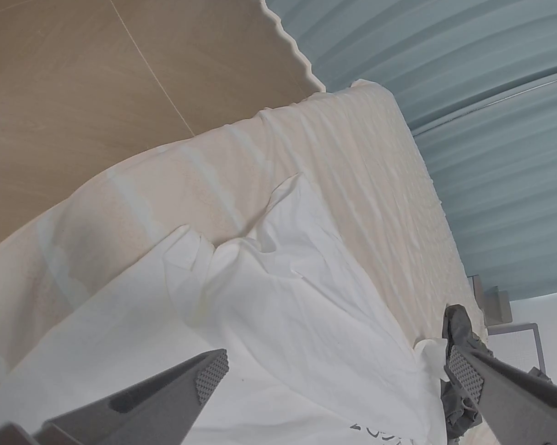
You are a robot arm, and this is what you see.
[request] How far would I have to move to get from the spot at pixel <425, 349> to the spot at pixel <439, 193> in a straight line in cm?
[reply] 123.3 cm
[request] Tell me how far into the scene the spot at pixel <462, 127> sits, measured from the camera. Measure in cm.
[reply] 102.3 cm
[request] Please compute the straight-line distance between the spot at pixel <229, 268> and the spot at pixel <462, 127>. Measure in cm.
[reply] 145.4 cm
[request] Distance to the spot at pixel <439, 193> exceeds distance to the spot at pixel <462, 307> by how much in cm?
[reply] 67.2 cm
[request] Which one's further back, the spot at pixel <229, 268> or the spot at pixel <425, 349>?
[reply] The spot at pixel <425, 349>
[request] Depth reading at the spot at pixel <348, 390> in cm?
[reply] 25.3 cm
